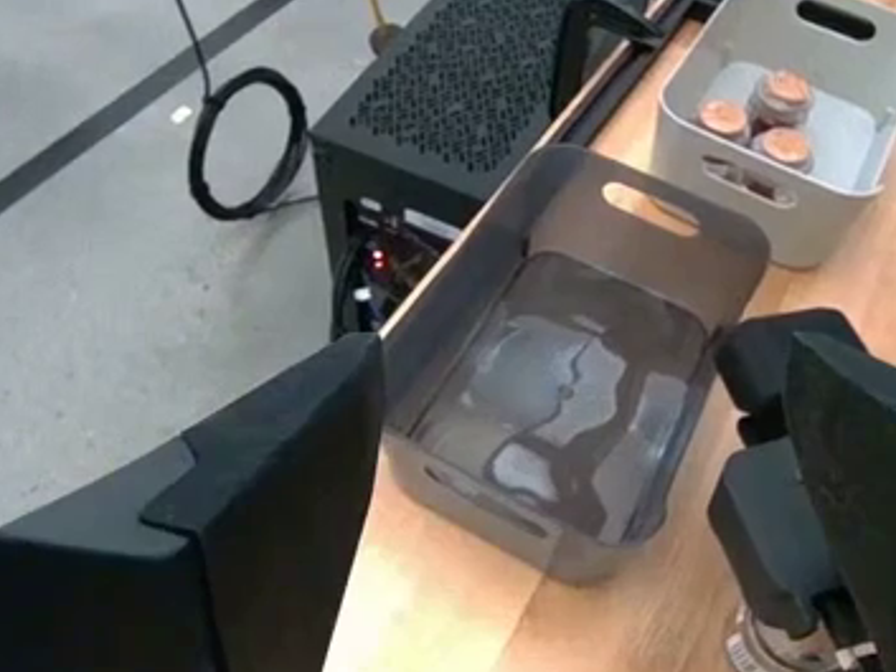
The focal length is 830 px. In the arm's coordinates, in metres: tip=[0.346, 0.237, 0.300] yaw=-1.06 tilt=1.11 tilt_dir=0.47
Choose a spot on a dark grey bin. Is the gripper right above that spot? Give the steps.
Dark grey bin: at (574, 358)
Going straight down, the gripper lands: below the image
Error right in the image ~ 0.047 m
Error up in the image ~ 0.206 m
Image right, in the arm's axes = (cos(yaw), sin(yaw)) = (cos(-1.06), sin(-1.06)) = (0.489, -0.872)
Image up, in the arm's axes = (-sin(yaw), cos(yaw)) = (0.872, 0.489)
Move = error right * image right + error up * image up = 0.047 * (0.489, -0.872) + 0.206 * (0.872, 0.489) = (0.203, 0.060) m
New position = tip + move = (0.346, 0.237) + (0.203, 0.060) = (0.549, 0.297) m
Length of the move = sqrt(0.203**2 + 0.060**2) = 0.212 m
Lined up (within 0.02 m)? 0.212 >= 0.02, so no
